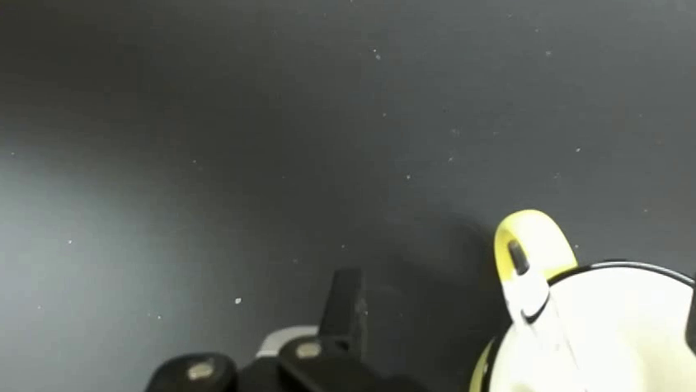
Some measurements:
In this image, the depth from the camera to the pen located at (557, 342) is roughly 19 cm.
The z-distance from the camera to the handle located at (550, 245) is 21 cm.
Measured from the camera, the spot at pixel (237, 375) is 11 cm away.
